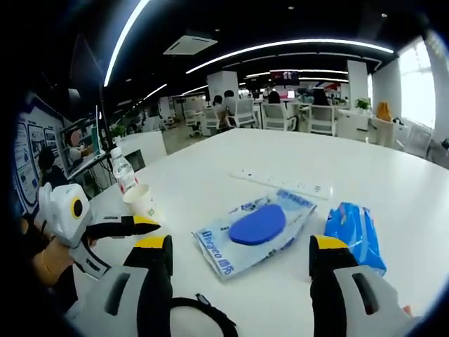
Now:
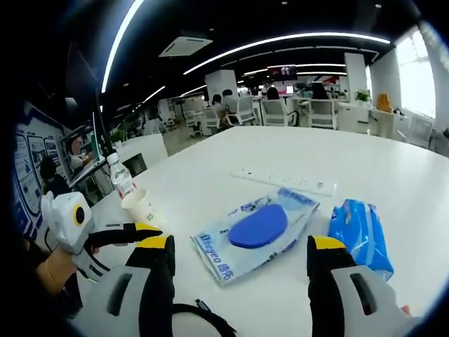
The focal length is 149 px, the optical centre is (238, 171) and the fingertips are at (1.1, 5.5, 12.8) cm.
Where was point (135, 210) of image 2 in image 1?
[136, 204]
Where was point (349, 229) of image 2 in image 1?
[344, 230]
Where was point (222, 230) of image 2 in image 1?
[222, 227]
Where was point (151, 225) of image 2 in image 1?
[151, 219]
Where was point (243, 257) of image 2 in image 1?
[243, 253]
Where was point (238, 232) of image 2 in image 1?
[238, 230]
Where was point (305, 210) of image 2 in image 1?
[303, 211]
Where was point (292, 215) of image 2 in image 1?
[291, 215]
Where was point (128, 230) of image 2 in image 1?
[126, 223]
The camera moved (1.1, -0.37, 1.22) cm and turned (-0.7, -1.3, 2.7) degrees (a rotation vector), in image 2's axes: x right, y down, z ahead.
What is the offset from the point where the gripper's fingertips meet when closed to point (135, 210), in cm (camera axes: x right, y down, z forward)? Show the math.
Same point in image 1: (136, 204)
Lens distortion: too large to triangulate
Depth ≈ 23.5 cm
Right of the camera ≈ -20.4 cm
Down from the camera ≈ 7.7 cm
From the fingertips = (right, down, depth) − fingertips = (-20.4, 7.7, 23.5) − (1.1, 5.5, 12.8) = (-21.5, 2.2, 10.7) cm
Would the fingertips close on that exact spot? no
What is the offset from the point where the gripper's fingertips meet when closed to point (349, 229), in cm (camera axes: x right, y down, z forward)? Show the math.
Same point in image 1: (344, 230)
Lens distortion: too large to triangulate
Depth ≈ 14.0 cm
Right of the camera ≈ 14.3 cm
Down from the camera ≈ 7.5 cm
From the fingertips = (right, down, depth) − fingertips = (14.3, 7.5, 14.0) − (1.1, 5.5, 12.8) = (13.2, 2.0, 1.2) cm
Would the fingertips close on that exact spot? no
